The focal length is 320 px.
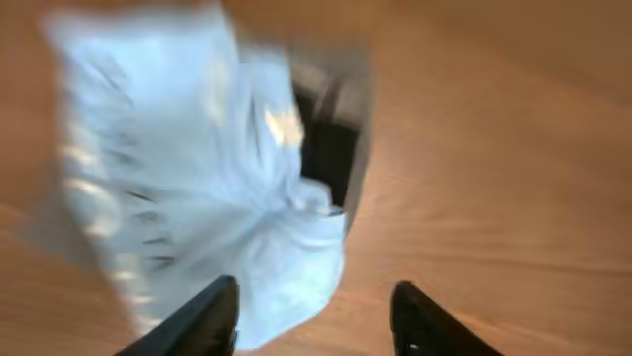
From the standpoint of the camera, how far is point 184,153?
0.758 ft

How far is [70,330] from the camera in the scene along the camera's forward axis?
33.7cm

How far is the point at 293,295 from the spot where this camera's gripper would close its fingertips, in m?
0.183

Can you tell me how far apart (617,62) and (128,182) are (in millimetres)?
695

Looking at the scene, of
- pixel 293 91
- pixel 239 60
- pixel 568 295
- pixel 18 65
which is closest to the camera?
pixel 239 60

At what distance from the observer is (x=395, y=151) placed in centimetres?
42.2

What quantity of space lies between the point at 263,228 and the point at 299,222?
0.030m

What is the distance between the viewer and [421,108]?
1.423 feet

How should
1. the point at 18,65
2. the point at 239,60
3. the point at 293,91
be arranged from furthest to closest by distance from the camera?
the point at 18,65
the point at 293,91
the point at 239,60

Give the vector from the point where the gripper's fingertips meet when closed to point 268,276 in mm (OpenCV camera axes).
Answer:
(-38, 44, 159)

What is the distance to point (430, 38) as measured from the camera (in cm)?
44.3

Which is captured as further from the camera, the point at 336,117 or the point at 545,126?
the point at 545,126

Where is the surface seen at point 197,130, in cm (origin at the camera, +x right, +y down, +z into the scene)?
(-8.8, -3.5, 23.3)

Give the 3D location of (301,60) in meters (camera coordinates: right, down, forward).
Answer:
(-0.018, -0.136, 0.370)

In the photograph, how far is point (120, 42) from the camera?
0.227 meters

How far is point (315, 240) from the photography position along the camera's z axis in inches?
10.52

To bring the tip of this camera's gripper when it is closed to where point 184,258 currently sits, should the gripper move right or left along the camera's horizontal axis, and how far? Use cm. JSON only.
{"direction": "left", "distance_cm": 9.5}

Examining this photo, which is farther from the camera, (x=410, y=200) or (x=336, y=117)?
(x=410, y=200)

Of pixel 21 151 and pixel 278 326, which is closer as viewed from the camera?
pixel 278 326

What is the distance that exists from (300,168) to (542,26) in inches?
18.36

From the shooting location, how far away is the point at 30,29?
13.76 inches

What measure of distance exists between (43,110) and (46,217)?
0.382 ft

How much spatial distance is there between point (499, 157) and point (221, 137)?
1.293 feet

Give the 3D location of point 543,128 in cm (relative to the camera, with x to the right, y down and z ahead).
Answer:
(33.6, -7.5, 47.2)

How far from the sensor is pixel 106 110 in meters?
0.217

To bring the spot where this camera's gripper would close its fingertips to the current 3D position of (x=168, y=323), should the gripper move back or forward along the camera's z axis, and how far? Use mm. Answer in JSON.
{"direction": "back", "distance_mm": 30}

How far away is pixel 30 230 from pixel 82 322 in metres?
0.112
